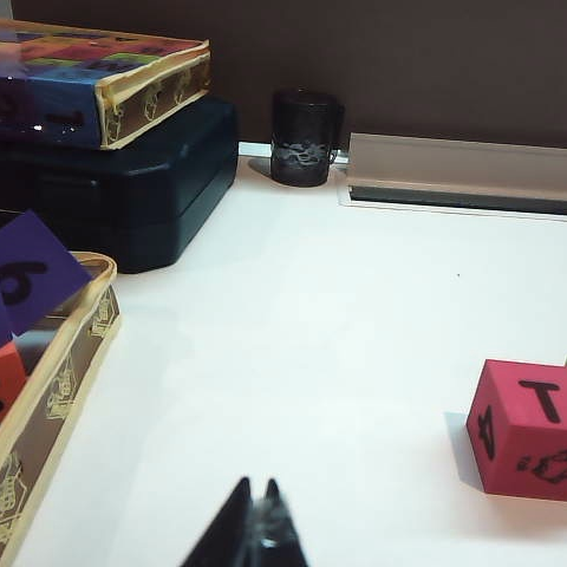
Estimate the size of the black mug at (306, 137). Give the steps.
Physical size ≈ 11.1 cm
Edge pixels: (303, 185), (309, 91)
Size in pixels = √((309 − 303)² + (185 − 91)²) = 94 px
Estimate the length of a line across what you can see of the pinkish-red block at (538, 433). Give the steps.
Physical size ≈ 6.9 cm
Edge pixels: (533, 496), (545, 366)
Size in pixels = √((545 − 533)² + (496 − 366)²) = 131 px
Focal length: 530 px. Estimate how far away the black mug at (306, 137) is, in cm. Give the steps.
Distance = focal length × physical size ÷ size in pixels = 530 × 11.1 ÷ 94 = 62.6 cm
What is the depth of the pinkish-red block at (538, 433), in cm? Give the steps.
Distance = focal length × physical size ÷ size in pixels = 530 × 6.9 ÷ 131 = 27.9 cm
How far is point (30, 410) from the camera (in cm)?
24.8
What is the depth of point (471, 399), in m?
0.34
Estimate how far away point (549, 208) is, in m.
0.66
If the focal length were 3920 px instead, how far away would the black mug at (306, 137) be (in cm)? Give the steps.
Distance = focal length × physical size ÷ size in pixels = 3920 × 11.1 ÷ 94 = 462.9 cm
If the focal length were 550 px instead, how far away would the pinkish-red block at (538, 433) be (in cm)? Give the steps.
Distance = focal length × physical size ÷ size in pixels = 550 × 6.9 ÷ 131 = 29.0 cm
